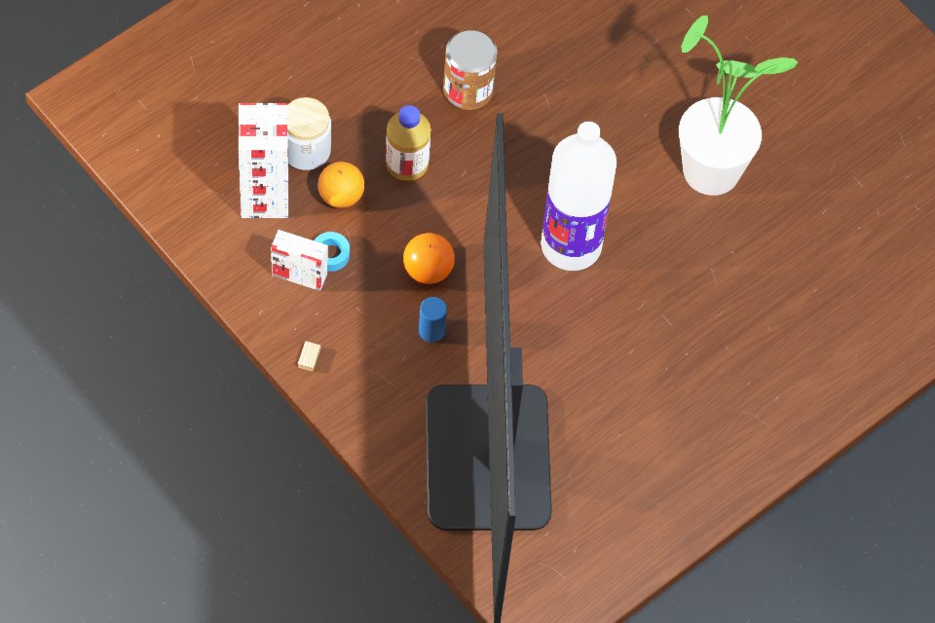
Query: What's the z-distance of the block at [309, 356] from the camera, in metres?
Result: 4.21 m
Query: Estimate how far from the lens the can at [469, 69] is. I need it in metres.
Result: 4.33 m
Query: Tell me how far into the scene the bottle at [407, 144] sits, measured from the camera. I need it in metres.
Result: 4.29 m
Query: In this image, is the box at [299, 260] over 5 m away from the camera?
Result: no
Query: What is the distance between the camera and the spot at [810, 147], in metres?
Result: 4.43 m
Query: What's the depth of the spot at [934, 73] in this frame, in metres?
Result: 4.50 m
